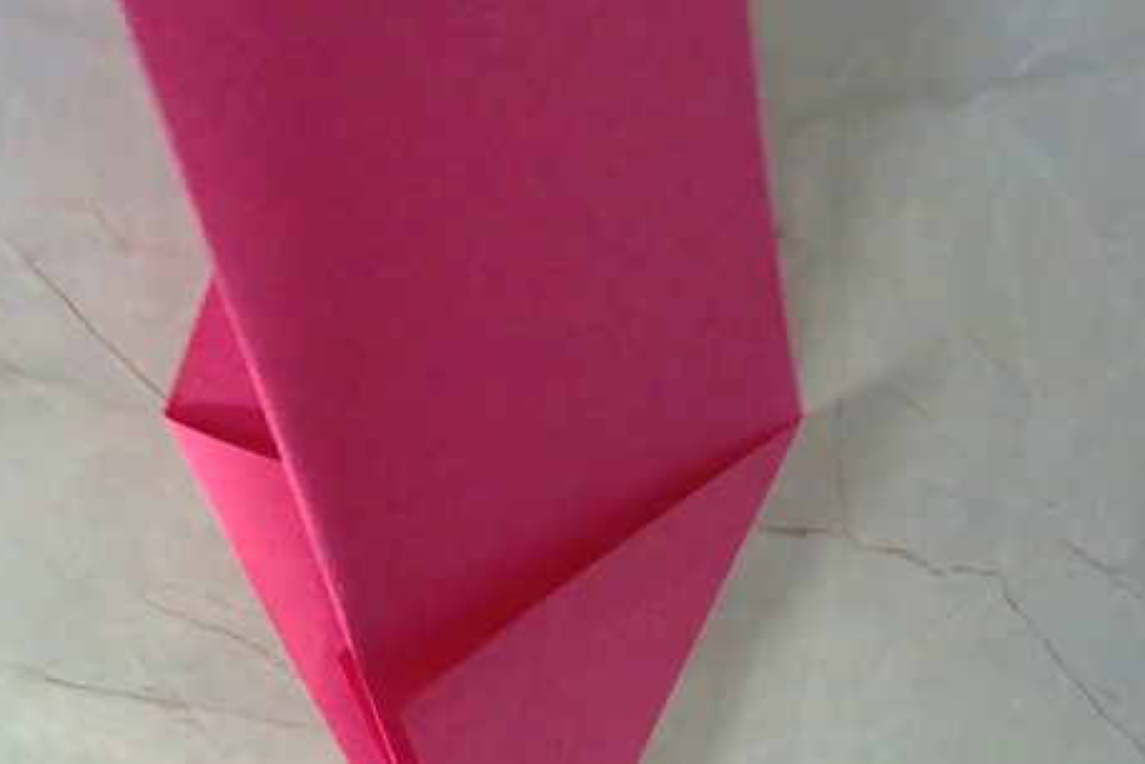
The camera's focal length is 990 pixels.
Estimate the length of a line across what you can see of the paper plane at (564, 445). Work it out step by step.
Real span ≈ 10.4 cm
Edges: (202, 486), (797, 419)
Span in the image = sqrt((797 - 202)^2 + (486 - 419)^2) = 599 px
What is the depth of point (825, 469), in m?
0.183
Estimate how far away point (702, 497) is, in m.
0.165
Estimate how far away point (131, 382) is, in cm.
15.4
